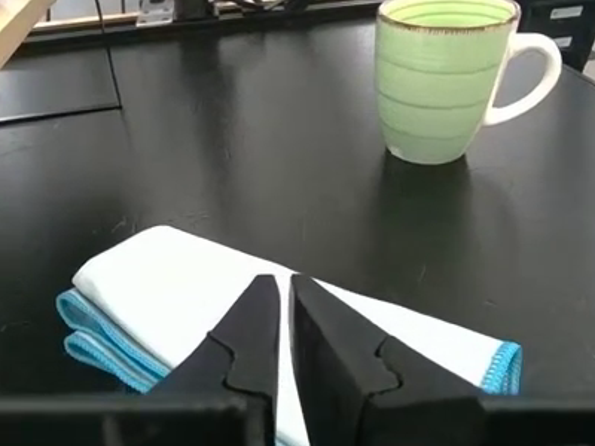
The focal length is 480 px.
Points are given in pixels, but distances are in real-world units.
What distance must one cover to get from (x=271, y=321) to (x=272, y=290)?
0.016 metres

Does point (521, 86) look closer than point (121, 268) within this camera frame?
No

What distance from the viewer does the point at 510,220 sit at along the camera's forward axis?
1.042ft

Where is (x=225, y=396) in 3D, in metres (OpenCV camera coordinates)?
(-0.005, 0.013, 0.036)

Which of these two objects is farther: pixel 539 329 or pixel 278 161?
pixel 278 161

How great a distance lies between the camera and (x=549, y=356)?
23.8 cm

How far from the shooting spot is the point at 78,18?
2.283ft

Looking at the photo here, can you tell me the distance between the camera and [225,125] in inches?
16.91

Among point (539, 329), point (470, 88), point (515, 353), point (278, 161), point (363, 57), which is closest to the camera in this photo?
point (515, 353)

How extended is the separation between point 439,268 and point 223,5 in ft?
1.882

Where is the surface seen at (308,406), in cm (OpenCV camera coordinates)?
(0.2, 3.3, 8.8)

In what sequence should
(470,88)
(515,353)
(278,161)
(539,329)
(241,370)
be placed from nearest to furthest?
(241,370) → (515,353) → (539,329) → (470,88) → (278,161)

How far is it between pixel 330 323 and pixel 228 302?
17.4cm

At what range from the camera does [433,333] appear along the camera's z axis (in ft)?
0.746

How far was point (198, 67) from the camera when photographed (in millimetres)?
547

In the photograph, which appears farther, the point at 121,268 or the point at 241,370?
the point at 121,268

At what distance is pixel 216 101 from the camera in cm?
47.1

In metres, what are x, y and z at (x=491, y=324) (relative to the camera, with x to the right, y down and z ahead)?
(0.095, 0.051, 0.252)

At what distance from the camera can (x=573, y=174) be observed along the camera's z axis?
1.173 feet

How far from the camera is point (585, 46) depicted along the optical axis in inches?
31.02

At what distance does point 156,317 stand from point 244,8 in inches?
23.00

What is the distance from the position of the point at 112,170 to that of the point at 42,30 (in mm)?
445

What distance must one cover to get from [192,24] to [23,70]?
0.232 metres
